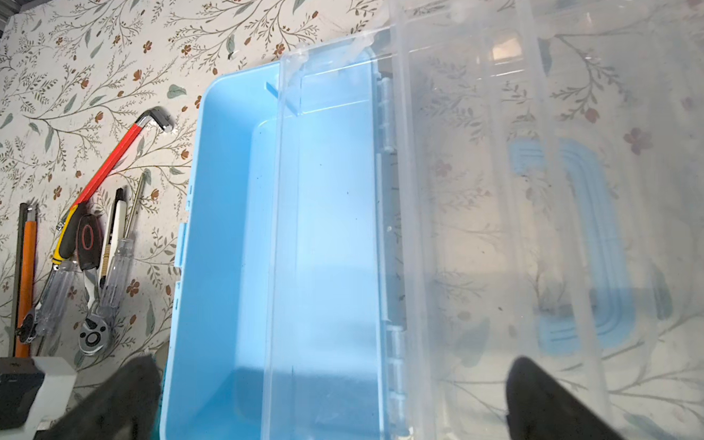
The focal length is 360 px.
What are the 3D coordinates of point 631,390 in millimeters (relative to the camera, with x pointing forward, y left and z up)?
(228, -160, -89)

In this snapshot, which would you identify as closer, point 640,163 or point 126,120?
point 640,163

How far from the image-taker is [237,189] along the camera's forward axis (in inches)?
12.66

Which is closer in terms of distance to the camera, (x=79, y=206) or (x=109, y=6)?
(x=79, y=206)

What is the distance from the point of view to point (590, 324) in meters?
0.239

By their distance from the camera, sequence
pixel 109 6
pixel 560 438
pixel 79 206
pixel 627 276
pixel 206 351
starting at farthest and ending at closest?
pixel 109 6, pixel 79 206, pixel 206 351, pixel 627 276, pixel 560 438

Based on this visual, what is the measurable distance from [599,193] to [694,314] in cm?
7.7

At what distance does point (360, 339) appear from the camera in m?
0.281

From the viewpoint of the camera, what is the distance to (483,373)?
0.254 metres

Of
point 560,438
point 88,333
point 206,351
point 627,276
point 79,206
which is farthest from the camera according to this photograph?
point 79,206

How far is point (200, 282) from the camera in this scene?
277 millimetres

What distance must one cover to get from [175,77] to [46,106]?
0.814 ft

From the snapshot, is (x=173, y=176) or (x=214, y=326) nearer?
(x=214, y=326)

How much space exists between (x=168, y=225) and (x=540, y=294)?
1.119 ft

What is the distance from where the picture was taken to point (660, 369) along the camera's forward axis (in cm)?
22.6

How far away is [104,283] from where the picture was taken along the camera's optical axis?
37.5 cm

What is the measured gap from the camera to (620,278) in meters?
0.237

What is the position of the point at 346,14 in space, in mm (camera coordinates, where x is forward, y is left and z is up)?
(341, 6, 196)

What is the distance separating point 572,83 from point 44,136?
63.8cm

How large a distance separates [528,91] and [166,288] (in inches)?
14.38

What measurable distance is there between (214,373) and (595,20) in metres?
0.386

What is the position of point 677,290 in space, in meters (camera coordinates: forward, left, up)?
(0.228, -0.190, -0.037)

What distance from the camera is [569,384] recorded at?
23.8cm
